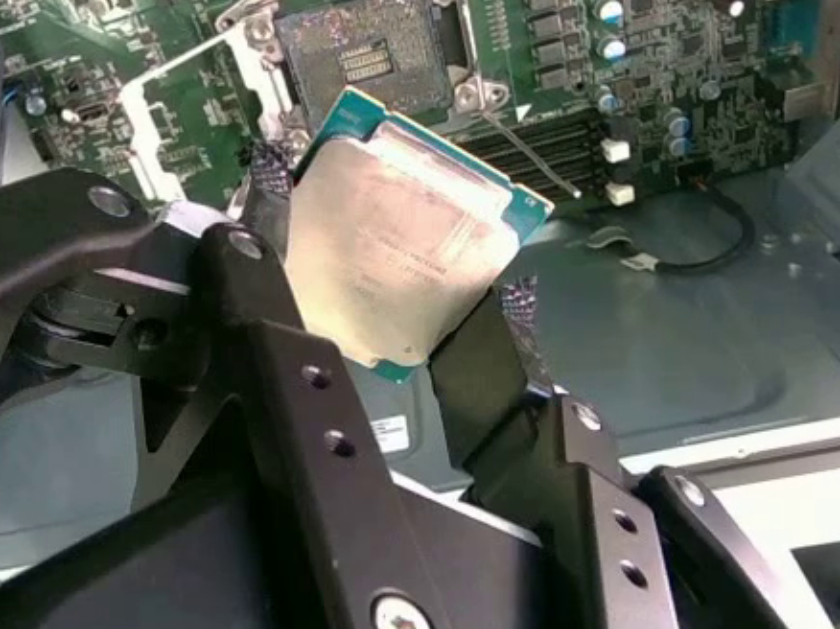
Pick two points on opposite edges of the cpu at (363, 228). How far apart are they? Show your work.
Physical size ≈ 4.2 cm
Opposite edges: (294, 187), (479, 297)
Size in the image = √((479 - 294)² + (297 - 187)²) = 215 px
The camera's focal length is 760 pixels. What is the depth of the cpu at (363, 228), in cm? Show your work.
Depth = focal length · physical size / size in the image = 760 · 4.2 / 215 = 14.8 cm
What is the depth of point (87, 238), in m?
0.095
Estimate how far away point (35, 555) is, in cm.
25.0
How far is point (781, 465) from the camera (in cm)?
21.0
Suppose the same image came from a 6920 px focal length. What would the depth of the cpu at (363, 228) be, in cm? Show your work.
Depth = focal length · physical size / size in the image = 6920 · 4.2 / 215 = 135.2 cm
